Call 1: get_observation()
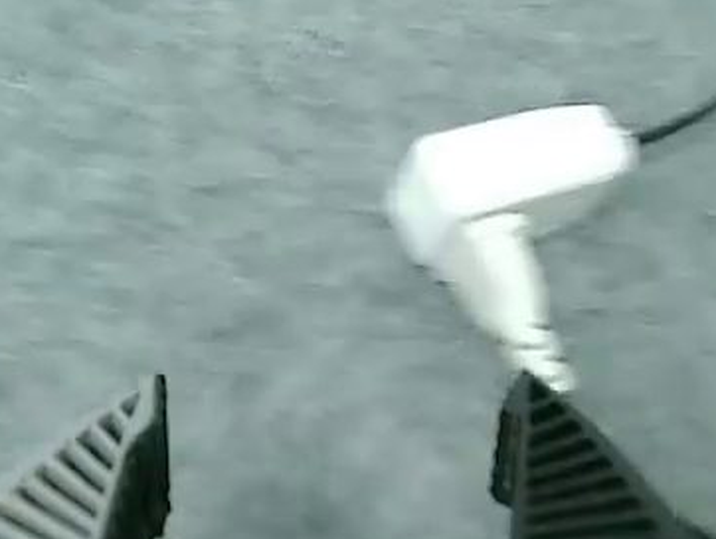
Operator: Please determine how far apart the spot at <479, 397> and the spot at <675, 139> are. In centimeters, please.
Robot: 8.6 centimeters
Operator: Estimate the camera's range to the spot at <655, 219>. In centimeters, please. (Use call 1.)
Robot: 22.0 centimeters
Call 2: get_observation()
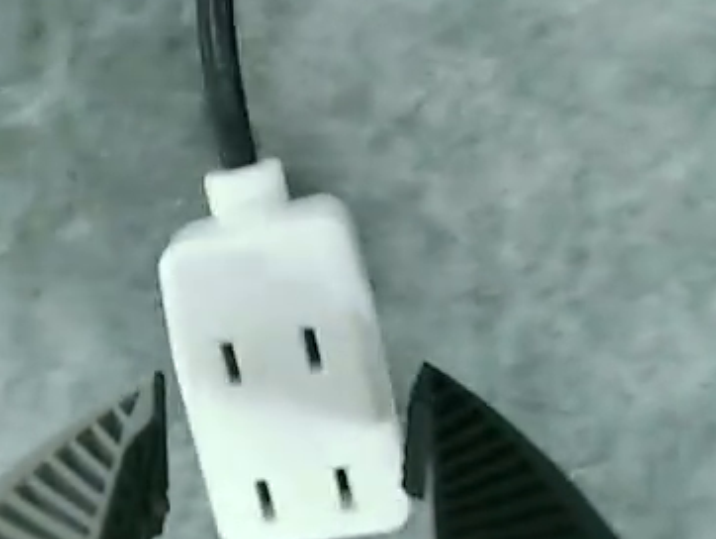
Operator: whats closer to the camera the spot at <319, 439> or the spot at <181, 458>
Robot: the spot at <319, 439>
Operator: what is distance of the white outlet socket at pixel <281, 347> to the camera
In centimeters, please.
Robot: 11.5 centimeters
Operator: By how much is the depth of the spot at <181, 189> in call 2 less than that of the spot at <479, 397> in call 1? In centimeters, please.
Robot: 7.3 centimeters
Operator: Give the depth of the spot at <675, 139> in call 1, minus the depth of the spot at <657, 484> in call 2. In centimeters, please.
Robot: 7.9 centimeters
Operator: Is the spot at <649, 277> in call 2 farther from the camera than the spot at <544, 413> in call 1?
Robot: yes
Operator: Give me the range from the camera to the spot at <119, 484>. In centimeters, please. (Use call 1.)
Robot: 10.2 centimeters
